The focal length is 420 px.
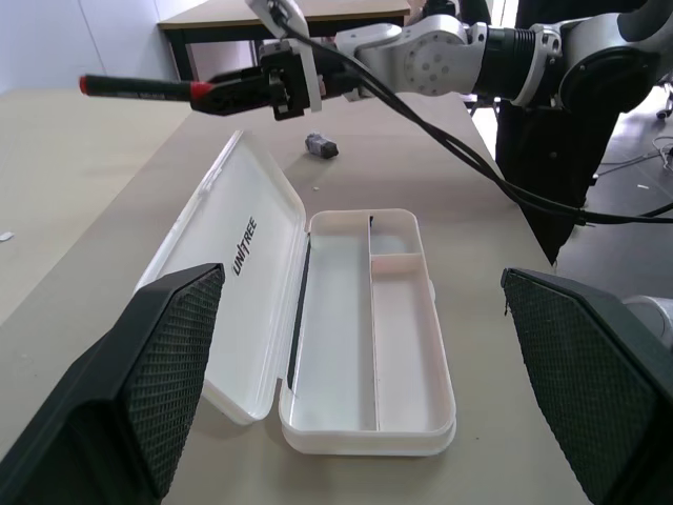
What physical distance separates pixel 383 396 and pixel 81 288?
0.242 m

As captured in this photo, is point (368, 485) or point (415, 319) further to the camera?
point (415, 319)

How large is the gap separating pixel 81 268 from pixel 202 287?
303 millimetres

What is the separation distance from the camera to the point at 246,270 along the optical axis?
0.230 meters

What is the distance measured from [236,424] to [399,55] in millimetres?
302

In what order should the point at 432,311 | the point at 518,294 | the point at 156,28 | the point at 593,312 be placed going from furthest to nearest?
1. the point at 156,28
2. the point at 432,311
3. the point at 518,294
4. the point at 593,312

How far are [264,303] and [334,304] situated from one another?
54 mm

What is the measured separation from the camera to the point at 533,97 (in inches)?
13.76

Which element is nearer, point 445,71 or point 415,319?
point 415,319

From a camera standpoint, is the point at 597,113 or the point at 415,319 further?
the point at 597,113

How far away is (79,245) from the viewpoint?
36.1cm

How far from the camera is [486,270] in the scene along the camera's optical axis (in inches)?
11.64

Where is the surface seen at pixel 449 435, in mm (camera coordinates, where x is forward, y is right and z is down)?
(193, 54, 85)

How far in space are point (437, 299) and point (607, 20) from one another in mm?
250

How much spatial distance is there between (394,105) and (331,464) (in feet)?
0.875

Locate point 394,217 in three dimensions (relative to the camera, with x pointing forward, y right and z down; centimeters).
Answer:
(34.6, 5.0, -3.1)

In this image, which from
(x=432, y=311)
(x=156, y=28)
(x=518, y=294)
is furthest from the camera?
(x=156, y=28)

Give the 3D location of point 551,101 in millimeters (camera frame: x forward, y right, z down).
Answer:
(351, 186, -131)

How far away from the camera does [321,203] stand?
0.385 m

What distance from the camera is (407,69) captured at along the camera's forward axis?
0.348 metres

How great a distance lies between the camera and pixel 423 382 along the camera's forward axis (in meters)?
0.223

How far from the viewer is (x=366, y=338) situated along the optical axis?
249 mm

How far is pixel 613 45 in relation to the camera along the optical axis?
29.4 centimetres
